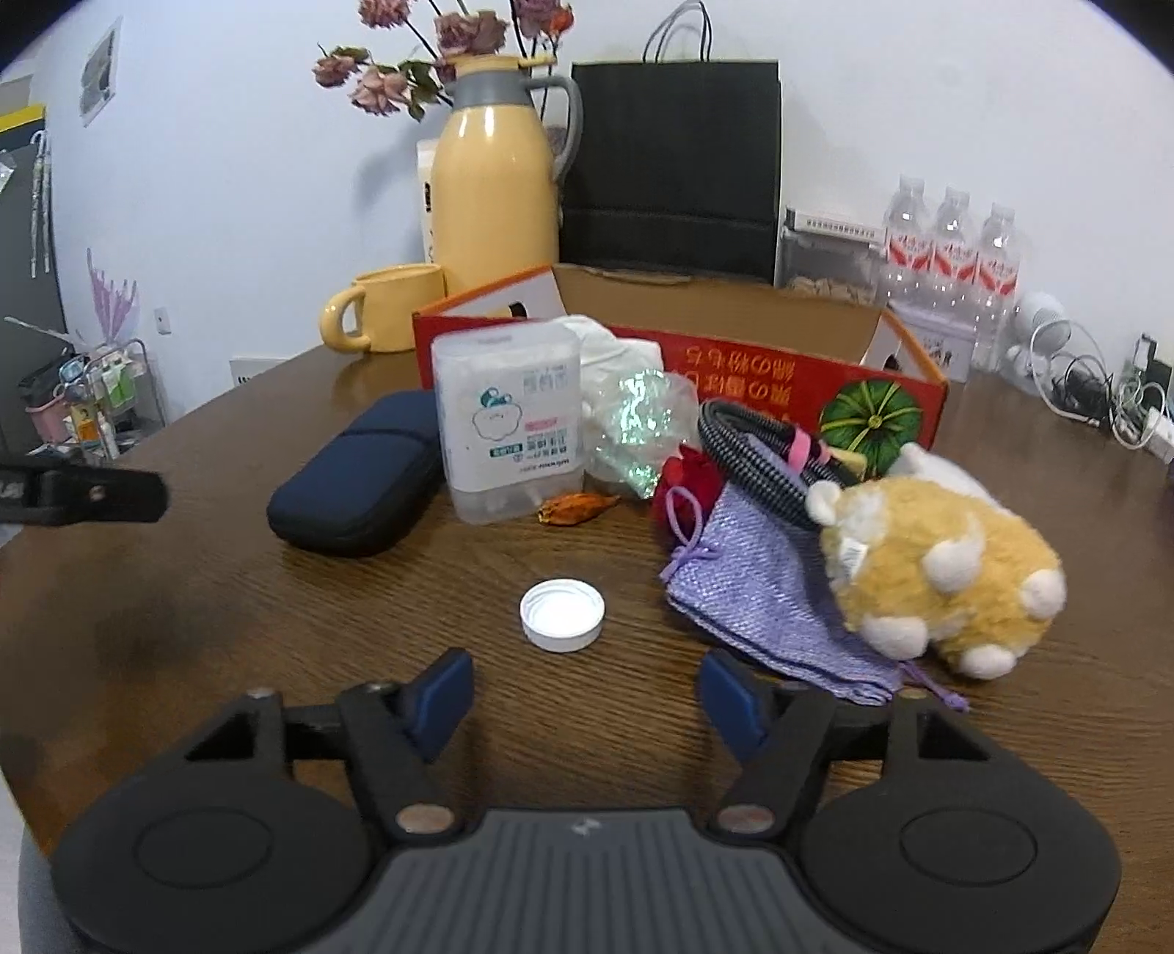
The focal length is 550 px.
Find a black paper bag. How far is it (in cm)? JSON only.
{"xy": [674, 173], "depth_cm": 51.8}
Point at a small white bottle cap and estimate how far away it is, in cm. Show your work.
Location: (560, 610)
Edges: (520, 615), (602, 615)
Size in the image = 602 − 520 = 82 px
Physical size ≈ 2.9 cm
Distance from the camera = focal length × physical size / size in the image = 550 × 2.9 / 82 = 19.5 cm
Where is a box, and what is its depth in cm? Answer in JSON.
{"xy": [841, 369], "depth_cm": 25.6}
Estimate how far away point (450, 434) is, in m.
0.229
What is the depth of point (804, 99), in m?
0.483
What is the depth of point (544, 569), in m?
0.227
